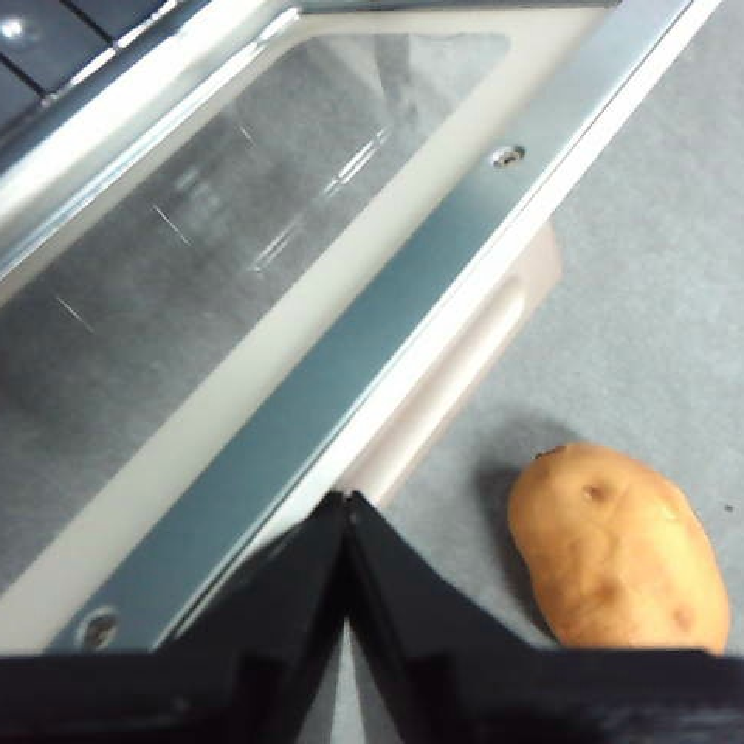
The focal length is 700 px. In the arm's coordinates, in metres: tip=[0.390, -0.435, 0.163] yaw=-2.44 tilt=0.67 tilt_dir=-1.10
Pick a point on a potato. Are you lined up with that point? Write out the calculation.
Potato: pixel (613, 541)
Where the gripper would land, going straight down: (277, 566)
Error right in the picture ≈ 0.115 m
Error up in the picture ≈ 0.008 m
Picture right, in the arm's axes = (cos(yaw), sin(yaw)) = (cos(-2.44), sin(-2.44)) = (-0.764, -0.645)
Picture up, in the arm's axes = (-sin(yaw), cos(yaw)) = (0.645, -0.764)
Move = error right · picture right + error up · picture up = 0.115 · (-0.764, -0.645) + 0.008 · (0.645, -0.764) = (-0.083, -0.080) m
Target = tip + move = (0.390, -0.435) + (-0.083, -0.080) = (0.307, -0.515) m
Distance to move = √((-0.083)² + (-0.080)²) = 0.115 m
Lined up (within 0.02 m)? 0.115 ≥ 0.02, so no
